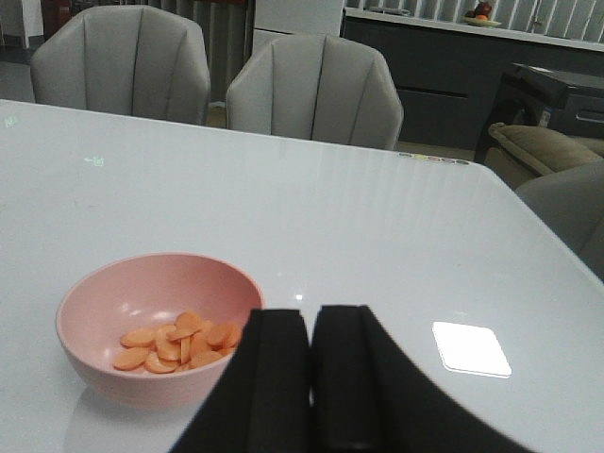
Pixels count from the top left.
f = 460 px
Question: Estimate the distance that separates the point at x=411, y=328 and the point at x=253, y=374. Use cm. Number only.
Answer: 36.0

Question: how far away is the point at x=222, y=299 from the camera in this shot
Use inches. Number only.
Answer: 14.8

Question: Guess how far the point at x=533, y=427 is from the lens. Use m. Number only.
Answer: 0.339

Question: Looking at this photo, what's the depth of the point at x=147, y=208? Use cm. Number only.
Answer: 57.0

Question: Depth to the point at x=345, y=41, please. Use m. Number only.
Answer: 1.339

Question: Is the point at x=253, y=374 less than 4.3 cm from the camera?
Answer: no

